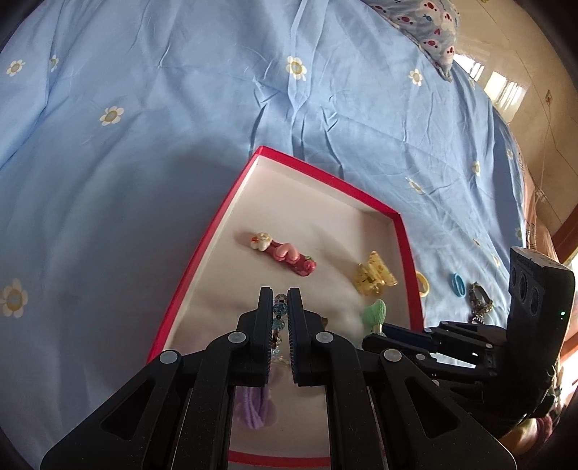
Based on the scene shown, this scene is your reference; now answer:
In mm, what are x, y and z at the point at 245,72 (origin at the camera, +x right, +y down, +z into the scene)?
(-56, -279, 296)

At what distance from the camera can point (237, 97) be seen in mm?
310

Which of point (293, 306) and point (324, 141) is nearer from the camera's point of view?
point (293, 306)

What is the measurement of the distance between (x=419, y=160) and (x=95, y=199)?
0.593 metres

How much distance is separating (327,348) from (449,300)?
28.2 centimetres

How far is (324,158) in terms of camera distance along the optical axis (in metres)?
0.330

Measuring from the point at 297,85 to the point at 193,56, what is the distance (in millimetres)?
190

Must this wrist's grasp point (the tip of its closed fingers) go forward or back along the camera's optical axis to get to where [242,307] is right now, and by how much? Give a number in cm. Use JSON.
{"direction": "forward", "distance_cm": 2.8}

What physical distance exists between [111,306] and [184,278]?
8.0 centimetres

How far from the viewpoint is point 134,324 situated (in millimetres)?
132

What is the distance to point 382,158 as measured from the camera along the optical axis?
396 mm

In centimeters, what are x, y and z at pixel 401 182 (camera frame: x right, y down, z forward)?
(23.5, -10.6, 37.1)

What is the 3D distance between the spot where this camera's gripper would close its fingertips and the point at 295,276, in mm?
63

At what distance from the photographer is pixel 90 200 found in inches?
7.02

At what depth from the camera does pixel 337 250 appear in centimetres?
22.9

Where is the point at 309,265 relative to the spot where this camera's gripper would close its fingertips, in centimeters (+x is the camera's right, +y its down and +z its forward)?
(2.6, -1.2, 5.6)

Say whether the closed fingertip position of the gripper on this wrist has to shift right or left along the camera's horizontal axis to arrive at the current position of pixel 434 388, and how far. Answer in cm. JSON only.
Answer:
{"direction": "right", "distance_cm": 5.1}

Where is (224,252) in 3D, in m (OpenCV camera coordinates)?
(-0.045, 0.012, 0.180)

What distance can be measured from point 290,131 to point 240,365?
1.206ft

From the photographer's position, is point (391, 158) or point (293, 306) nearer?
point (293, 306)

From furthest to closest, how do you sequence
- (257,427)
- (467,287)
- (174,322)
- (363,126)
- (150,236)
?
(363,126) → (467,287) → (150,236) → (174,322) → (257,427)

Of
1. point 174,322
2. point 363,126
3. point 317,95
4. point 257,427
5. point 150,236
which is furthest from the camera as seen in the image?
point 363,126

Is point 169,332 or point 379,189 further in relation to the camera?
point 379,189

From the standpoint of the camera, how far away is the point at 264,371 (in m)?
0.067

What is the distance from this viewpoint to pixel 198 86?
11.33 inches

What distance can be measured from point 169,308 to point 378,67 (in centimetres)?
54.6

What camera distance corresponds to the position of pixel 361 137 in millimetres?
388
